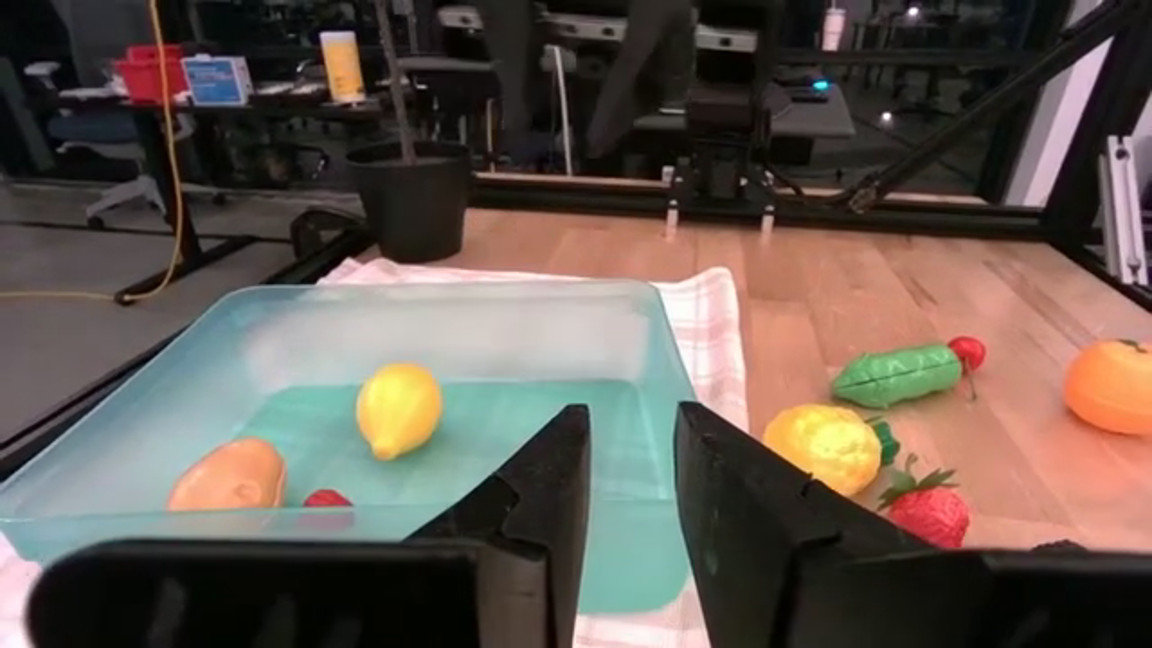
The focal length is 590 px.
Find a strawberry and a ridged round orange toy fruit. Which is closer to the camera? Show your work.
Strawberry: pixel (926, 506), depth ≈ 25.2 cm
Ridged round orange toy fruit: pixel (1109, 371), depth ≈ 32.7 cm
Compare the depths: 25.2 < 32.7
Closer to the camera: strawberry
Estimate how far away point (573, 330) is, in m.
0.369
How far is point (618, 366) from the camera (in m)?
0.375
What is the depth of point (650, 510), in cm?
19.3
